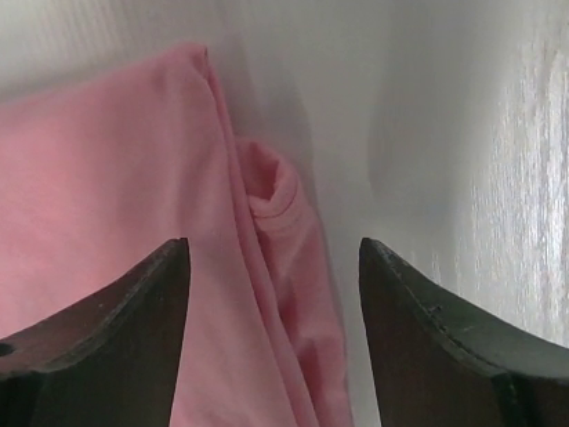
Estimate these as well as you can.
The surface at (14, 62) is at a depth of 19 centimetres.
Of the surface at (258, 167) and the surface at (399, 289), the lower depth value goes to the surface at (399, 289).
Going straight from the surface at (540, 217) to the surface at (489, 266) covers 2 centimetres.
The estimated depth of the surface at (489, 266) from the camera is 16 centimetres.
